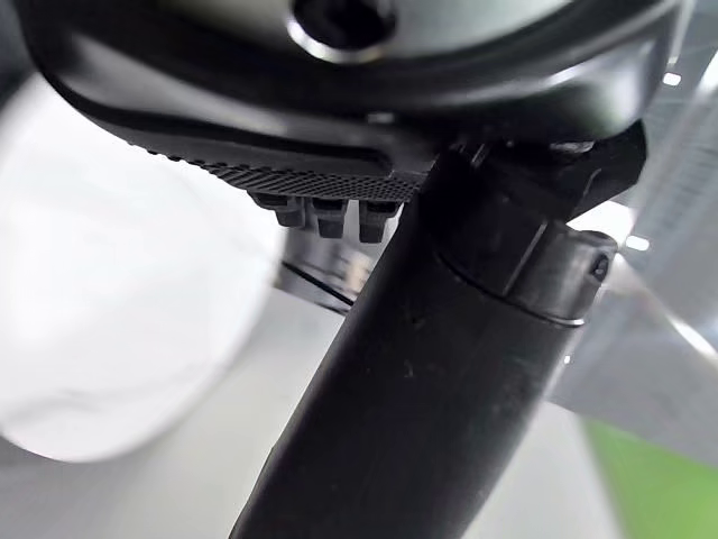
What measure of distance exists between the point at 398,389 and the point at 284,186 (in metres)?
0.054

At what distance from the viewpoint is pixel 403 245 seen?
2.54 inches

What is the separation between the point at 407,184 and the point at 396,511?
6.6 cm

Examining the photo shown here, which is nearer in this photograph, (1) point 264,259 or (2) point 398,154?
(2) point 398,154

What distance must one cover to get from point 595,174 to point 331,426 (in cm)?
7.0

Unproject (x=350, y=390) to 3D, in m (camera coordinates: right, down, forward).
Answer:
(-0.005, 0.020, 0.065)

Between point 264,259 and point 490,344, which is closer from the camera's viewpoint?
point 490,344

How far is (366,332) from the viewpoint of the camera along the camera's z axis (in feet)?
0.215

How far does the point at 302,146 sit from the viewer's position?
60 mm

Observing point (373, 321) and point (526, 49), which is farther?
point (373, 321)

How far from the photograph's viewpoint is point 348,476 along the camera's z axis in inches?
2.53

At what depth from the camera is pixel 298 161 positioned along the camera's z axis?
0.065 metres

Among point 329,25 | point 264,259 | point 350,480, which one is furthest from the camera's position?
point 264,259

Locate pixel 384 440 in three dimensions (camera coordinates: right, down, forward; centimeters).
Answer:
(0.2, 2.9, 6.4)

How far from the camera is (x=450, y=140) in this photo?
2.27 inches

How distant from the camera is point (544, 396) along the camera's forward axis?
0.066 meters

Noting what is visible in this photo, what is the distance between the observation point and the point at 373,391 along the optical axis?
0.064 meters

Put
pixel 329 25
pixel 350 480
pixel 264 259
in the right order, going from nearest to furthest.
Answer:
pixel 329 25
pixel 350 480
pixel 264 259

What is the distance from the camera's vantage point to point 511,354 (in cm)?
6.1

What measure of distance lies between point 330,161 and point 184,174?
0.511 meters

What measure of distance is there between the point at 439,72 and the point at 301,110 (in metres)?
0.022

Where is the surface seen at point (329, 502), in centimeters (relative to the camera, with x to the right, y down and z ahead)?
(-0.9, 4.1, 6.4)
